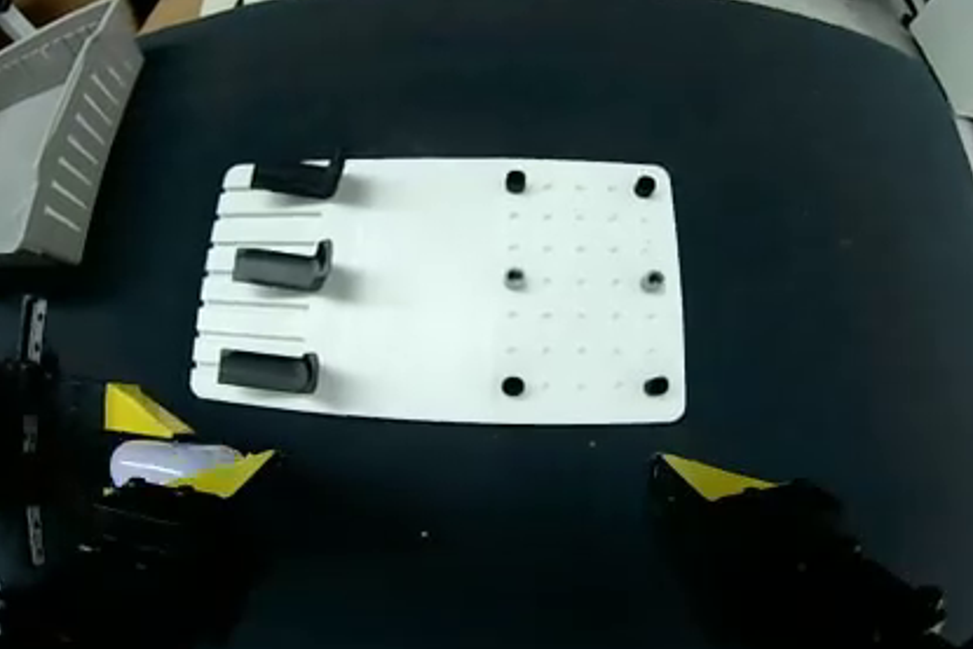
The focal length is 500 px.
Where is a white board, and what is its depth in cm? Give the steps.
Location: (416, 329)
Edge pixels: (438, 160), (438, 420)
Span in pixels = 420 - 160 = 260 px
Real span ≈ 15.8 cm
Distance = focal length * real span / span in pixels = 500 * 15.8 / 260 = 30.4 cm
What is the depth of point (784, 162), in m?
0.303
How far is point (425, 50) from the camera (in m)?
0.344
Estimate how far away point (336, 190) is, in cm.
30.4
